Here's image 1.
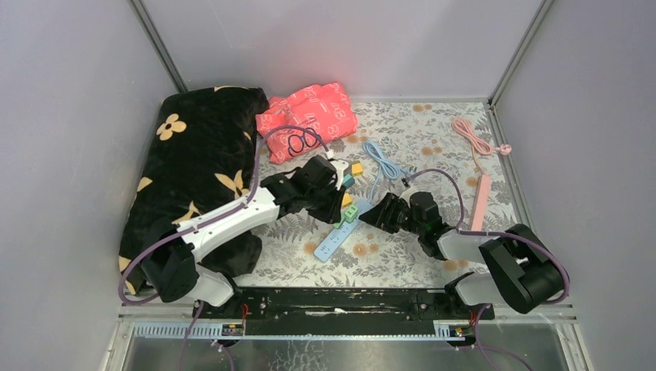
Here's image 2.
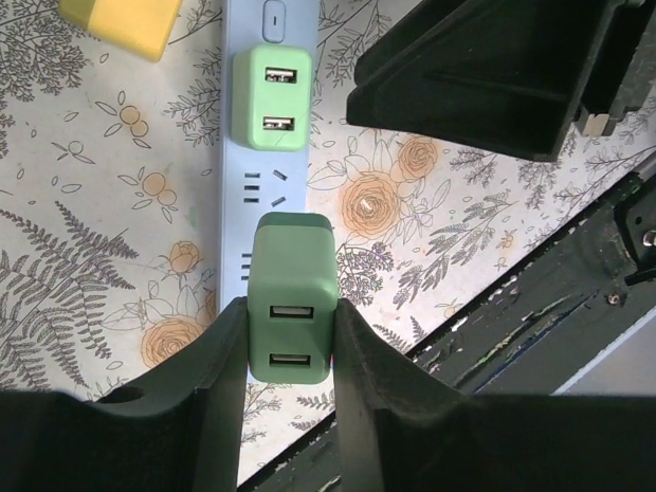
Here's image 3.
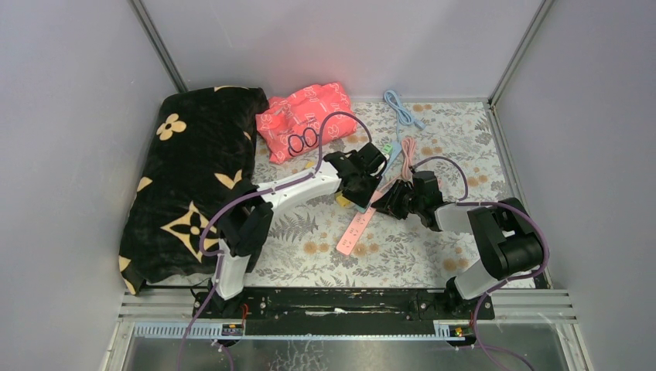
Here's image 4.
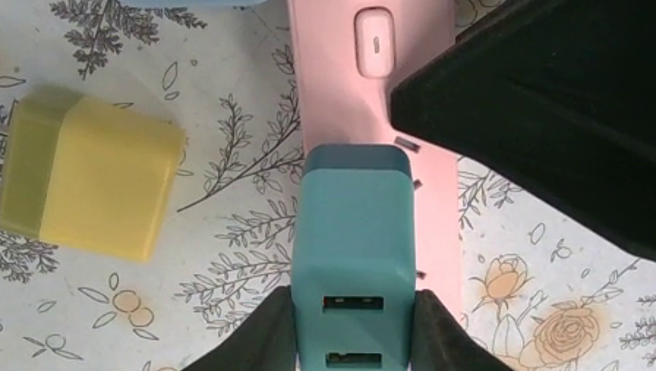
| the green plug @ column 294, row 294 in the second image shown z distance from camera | 12.6cm |
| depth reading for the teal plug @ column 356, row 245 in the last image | 13.0cm |
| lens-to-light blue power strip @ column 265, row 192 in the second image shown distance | 23.1cm |
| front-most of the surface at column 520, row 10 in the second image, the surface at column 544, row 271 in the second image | the surface at column 520, row 10 in the second image |
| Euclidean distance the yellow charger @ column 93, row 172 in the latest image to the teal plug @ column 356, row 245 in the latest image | 8.8cm |
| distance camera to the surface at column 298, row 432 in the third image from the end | 31.7cm |
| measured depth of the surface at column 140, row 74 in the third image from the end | 22.2cm |
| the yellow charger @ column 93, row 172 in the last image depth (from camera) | 17.9cm |
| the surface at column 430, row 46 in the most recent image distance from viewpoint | 17.0cm |
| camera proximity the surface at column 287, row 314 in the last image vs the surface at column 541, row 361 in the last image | the surface at column 287, row 314 in the last image |
